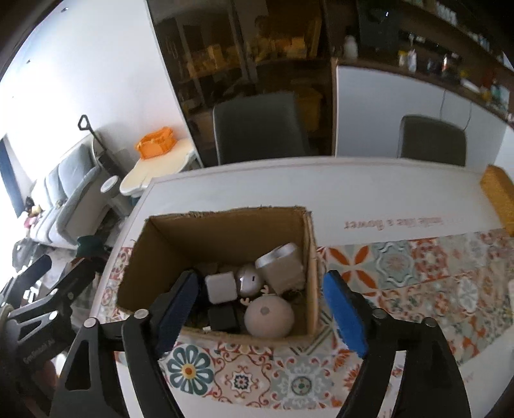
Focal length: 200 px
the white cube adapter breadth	46mm.
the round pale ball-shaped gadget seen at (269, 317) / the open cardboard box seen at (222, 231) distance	137mm.
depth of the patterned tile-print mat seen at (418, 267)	289mm.
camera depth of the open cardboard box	275mm.
